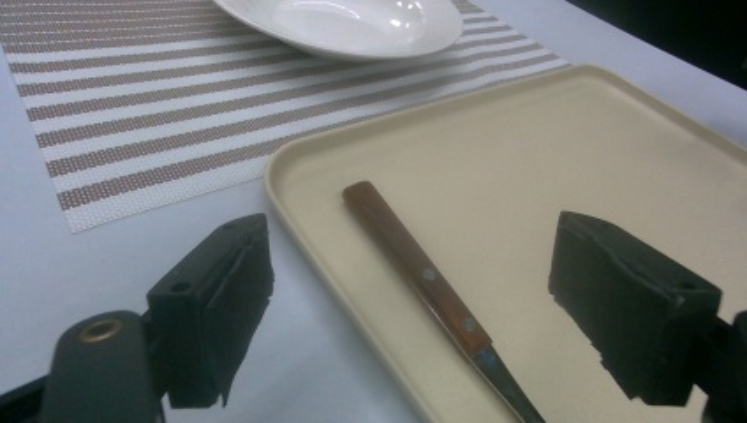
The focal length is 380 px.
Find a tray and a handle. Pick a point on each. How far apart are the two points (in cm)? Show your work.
Tray: at (531, 148), depth ≈ 27.7 cm
Handle: at (414, 265), depth ≈ 17.6 cm
Offset in the image plane ≈ 11.8 cm
Depth offset = 27.7 − 17.6 = 10.1 cm
Total distance = √(offset in the image plane² + depth offset²) = √(11.8² + 10.1²) = 15.5 cm
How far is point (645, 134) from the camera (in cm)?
33.1
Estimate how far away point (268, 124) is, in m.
0.236
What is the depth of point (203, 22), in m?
0.300
